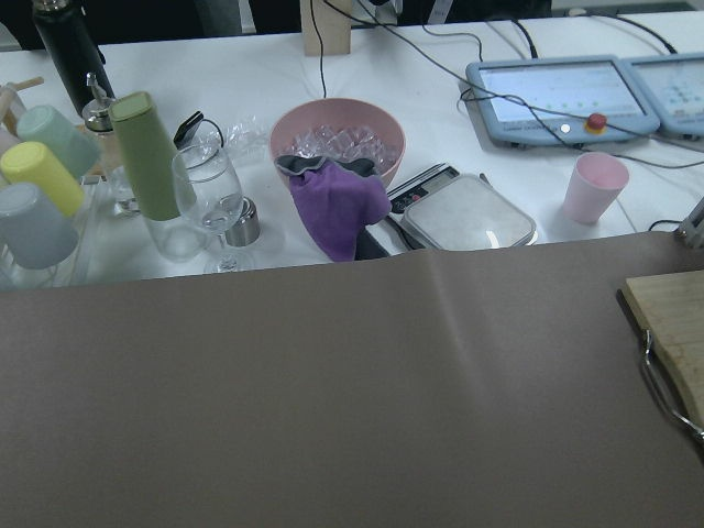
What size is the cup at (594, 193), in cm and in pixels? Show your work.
Actual size ~ 10.4 cm
Edge pixels: (585, 223), (608, 154)
Size in pixels = sqrt((608 - 585)**2 + (223 - 154)**2) = 73 px
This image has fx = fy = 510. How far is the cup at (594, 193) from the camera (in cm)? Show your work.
Depth = focal length * actual size / size in pixels = 510 * 10.4 / 73 = 72.7 cm
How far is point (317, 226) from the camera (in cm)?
69.8
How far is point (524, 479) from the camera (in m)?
0.45
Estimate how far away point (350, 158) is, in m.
0.77
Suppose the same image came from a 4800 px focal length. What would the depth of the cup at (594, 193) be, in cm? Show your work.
Depth = focal length * actual size / size in pixels = 4800 * 10.4 / 73 = 683.8 cm
